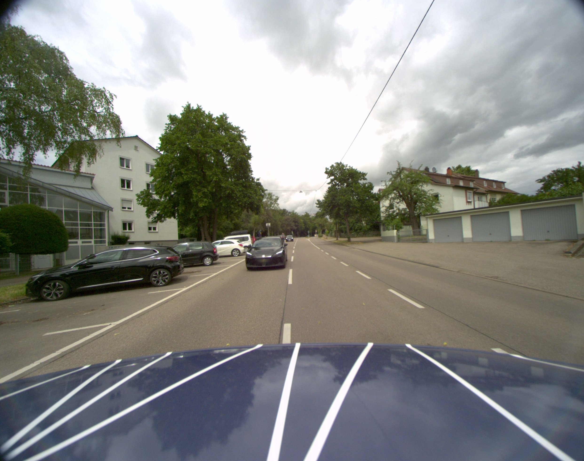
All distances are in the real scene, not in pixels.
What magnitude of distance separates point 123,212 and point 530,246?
37484 mm

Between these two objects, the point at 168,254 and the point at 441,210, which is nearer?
the point at 168,254

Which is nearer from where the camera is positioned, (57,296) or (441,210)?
(57,296)

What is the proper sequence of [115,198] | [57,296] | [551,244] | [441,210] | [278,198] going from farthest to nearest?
[278,198] → [441,210] → [115,198] → [551,244] → [57,296]

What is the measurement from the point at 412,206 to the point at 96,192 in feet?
118

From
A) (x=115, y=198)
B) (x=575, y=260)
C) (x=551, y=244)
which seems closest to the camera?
(x=575, y=260)

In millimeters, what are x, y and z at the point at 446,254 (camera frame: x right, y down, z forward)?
(9176, 1419, 12401)

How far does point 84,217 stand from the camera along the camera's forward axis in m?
23.3

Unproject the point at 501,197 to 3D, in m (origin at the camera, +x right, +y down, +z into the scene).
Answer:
(36.76, -5.72, 36.62)

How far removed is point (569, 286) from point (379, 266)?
5.90 meters

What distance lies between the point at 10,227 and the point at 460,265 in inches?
886

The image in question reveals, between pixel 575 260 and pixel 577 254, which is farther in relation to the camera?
pixel 577 254

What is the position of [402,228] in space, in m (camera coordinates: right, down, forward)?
(12.51, -0.27, 23.88)

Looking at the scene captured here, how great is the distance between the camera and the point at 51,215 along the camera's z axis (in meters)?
13.5

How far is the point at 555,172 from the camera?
2535cm

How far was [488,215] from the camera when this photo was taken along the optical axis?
15.6m

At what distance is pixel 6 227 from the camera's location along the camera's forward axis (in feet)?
38.7

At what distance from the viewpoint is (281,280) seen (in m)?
7.86

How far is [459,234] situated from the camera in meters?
17.1

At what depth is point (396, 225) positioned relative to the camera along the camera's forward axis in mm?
23112

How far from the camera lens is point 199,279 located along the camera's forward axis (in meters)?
8.83

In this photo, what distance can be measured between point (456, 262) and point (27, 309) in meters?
15.5

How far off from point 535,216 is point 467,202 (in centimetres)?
1726
